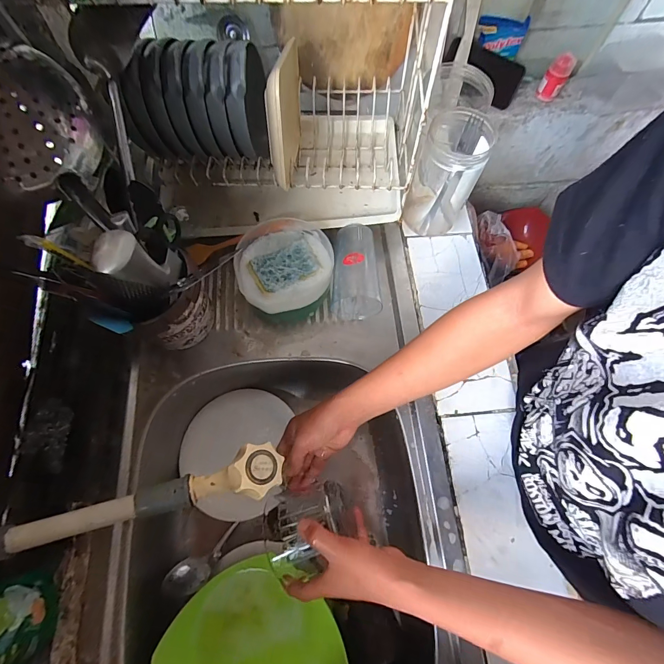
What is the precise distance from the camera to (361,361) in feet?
1.723

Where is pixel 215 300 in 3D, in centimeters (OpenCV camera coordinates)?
(-18.7, -5.1, 55.7)

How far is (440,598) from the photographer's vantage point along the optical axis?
0.323 meters

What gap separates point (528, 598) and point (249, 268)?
49.8 cm

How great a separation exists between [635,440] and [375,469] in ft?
1.343

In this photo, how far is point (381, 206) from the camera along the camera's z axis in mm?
571

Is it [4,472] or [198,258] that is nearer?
[4,472]

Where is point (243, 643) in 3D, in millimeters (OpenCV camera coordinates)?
(-112, 394, 439)

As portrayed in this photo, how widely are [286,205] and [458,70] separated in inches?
13.52

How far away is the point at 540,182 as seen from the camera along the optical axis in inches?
36.02

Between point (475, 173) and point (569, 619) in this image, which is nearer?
point (569, 619)

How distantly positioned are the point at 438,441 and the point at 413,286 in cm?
23.9

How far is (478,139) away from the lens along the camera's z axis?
48.5 centimetres

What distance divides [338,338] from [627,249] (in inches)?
14.76

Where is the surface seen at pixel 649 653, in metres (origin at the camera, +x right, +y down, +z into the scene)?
(0.239, 0.242, 0.261)

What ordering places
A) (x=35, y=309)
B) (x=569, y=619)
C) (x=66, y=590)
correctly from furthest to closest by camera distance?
1. (x=35, y=309)
2. (x=66, y=590)
3. (x=569, y=619)

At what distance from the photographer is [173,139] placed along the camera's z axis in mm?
497

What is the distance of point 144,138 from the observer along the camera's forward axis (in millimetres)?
493

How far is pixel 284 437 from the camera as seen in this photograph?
0.476m

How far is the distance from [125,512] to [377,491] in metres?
0.364

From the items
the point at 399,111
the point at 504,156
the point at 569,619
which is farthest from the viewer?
the point at 504,156

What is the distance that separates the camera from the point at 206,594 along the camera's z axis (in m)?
0.454
